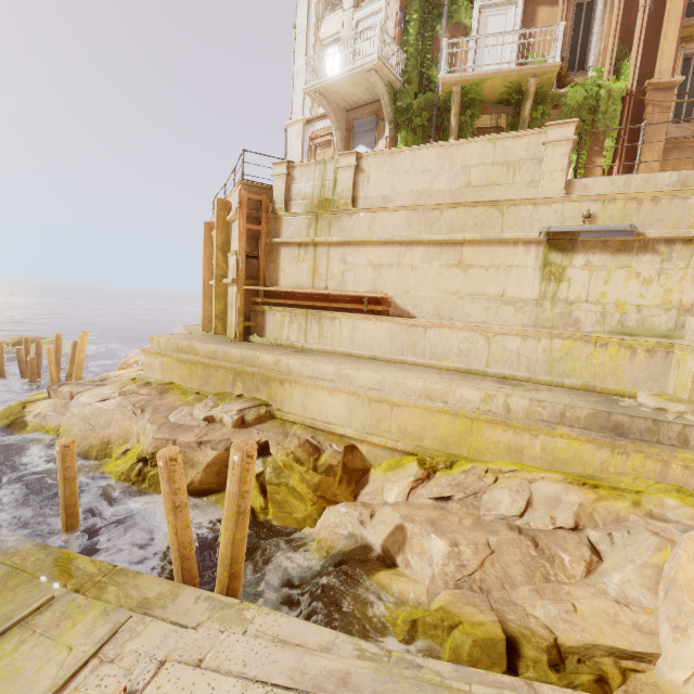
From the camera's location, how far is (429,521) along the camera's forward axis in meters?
5.83

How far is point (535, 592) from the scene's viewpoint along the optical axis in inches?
187

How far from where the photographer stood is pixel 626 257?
7.21 meters

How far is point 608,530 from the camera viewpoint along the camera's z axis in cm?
503

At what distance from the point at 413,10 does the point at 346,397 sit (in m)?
14.7

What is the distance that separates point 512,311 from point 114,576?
8.99 meters

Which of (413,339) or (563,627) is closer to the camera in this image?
(563,627)

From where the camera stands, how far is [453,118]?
490 inches

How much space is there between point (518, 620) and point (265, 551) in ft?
15.2

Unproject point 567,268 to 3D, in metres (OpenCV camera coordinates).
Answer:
(4.89, -1.74, 7.69)

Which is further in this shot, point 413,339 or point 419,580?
point 413,339

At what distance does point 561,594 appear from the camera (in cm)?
463

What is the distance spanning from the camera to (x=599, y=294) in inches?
294

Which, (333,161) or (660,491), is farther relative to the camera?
(333,161)

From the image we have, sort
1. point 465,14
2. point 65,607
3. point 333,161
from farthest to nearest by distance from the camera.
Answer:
point 465,14 → point 333,161 → point 65,607

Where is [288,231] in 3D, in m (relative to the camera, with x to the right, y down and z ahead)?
(-1.82, -3.63, 10.91)

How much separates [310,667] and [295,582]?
8.44 ft

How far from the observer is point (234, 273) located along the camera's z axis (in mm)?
11438

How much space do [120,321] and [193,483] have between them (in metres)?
53.6

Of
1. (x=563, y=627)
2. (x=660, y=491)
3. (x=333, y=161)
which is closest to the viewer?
(x=563, y=627)

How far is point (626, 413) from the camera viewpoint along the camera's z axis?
19.2 feet

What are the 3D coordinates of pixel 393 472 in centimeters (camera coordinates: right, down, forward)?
(95, 259, 718)

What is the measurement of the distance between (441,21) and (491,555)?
17215 mm
